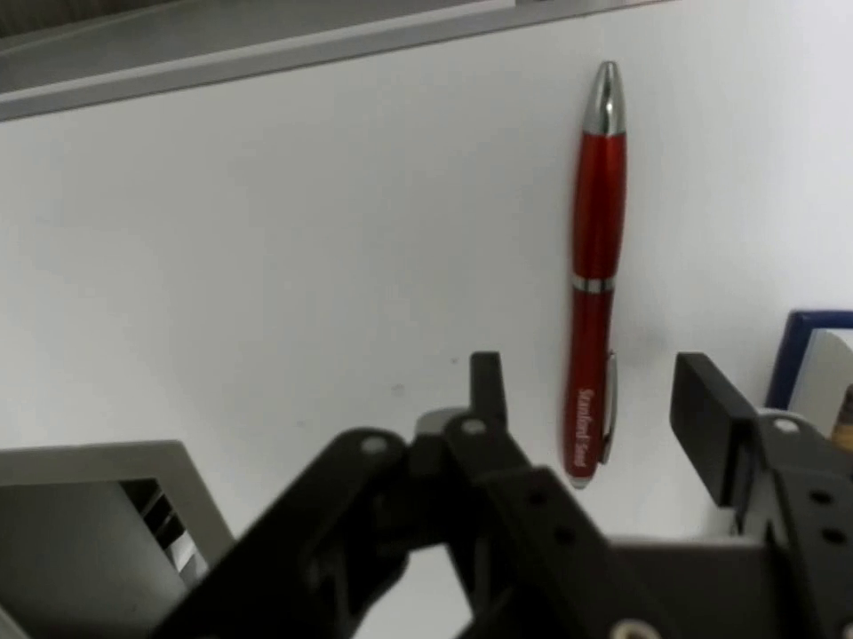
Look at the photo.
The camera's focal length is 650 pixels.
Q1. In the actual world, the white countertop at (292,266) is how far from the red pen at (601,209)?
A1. ~3.5 in

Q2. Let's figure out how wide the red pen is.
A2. ~0.4 in

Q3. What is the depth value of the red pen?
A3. ~6.5 in

